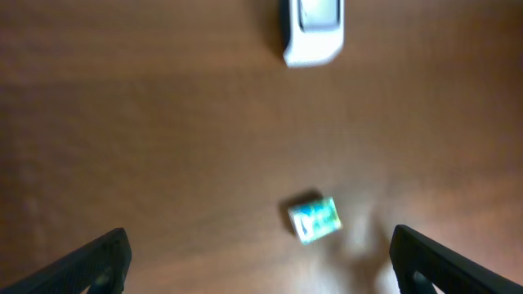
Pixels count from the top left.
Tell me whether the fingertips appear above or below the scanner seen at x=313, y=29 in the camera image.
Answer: below
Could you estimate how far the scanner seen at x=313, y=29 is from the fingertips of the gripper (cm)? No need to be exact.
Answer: around 37 cm
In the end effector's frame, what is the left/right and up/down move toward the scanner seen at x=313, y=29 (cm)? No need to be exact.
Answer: right by 8 cm; up by 6 cm
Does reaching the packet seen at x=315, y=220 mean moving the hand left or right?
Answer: right
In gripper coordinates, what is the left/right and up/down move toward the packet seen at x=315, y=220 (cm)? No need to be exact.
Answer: right by 8 cm; down by 22 cm
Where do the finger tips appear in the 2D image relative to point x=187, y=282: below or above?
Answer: above
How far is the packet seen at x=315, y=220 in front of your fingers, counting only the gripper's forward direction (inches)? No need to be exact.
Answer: around 10 in
